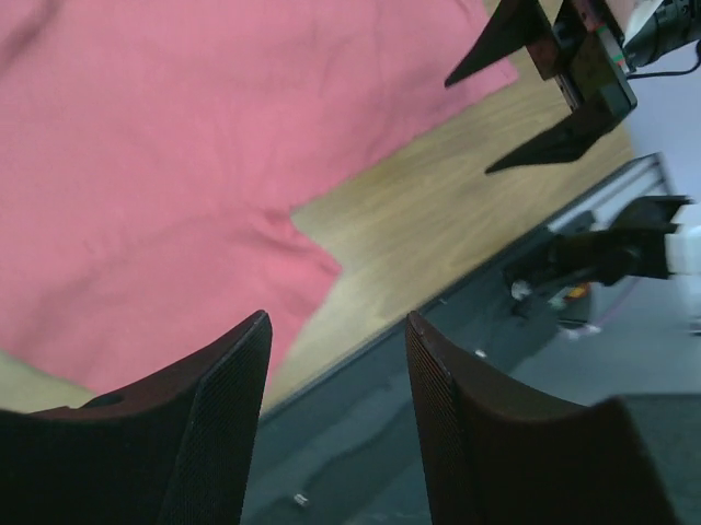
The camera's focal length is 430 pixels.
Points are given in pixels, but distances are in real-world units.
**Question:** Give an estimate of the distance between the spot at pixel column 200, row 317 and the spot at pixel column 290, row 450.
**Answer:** Straight-line distance, the spot at pixel column 200, row 317 to the spot at pixel column 290, row 450: 14.0 centimetres.

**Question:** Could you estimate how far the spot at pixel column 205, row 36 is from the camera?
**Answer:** From the viewpoint of this photo, the spot at pixel column 205, row 36 is 35.9 centimetres away.

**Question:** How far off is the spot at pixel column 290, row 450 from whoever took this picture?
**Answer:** From the lens, the spot at pixel column 290, row 450 is about 37.2 centimetres away.

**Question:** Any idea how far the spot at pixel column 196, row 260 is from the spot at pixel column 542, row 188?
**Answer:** Measured point to point, the spot at pixel column 196, row 260 and the spot at pixel column 542, row 188 are 44.4 centimetres apart.

